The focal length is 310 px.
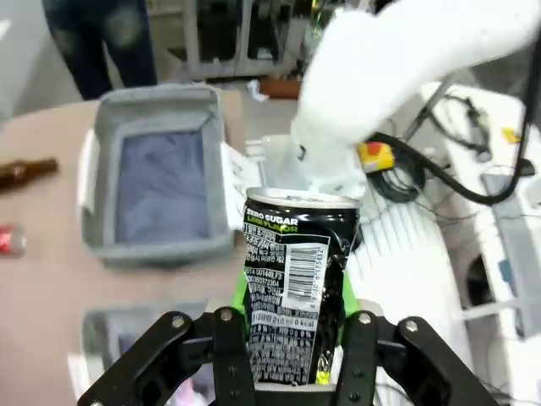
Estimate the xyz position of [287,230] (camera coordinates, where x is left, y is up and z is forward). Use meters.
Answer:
(-0.007, -0.009, 0.124)

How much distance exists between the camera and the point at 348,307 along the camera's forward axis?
0.12 meters

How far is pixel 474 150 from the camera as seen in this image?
710mm

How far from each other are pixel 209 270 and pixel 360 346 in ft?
1.34

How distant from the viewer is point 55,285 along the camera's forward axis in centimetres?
42.4

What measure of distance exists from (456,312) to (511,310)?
0.15m

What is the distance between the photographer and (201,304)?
0.43 m

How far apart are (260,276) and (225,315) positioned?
0.03 metres

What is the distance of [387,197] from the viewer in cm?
74.0

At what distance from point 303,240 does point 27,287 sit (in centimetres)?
54.7

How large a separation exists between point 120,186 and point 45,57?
2.12 metres

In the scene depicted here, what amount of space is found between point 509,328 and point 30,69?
9.141 ft

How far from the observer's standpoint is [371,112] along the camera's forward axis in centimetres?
37.6

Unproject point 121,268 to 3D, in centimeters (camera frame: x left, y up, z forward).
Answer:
(24.5, -10.0, 45.7)

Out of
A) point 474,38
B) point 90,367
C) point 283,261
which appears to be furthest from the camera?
point 90,367

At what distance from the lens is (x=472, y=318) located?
0.60 m

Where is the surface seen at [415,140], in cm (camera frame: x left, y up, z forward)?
(-43.3, 19.9, 83.3)

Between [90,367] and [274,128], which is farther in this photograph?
[274,128]

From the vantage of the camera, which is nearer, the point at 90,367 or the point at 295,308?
the point at 295,308

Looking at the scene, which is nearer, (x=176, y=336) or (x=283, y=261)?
(x=176, y=336)

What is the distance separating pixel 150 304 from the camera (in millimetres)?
379

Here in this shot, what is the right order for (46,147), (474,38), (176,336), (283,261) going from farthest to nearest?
(46,147), (474,38), (283,261), (176,336)

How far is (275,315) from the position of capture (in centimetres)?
13.0
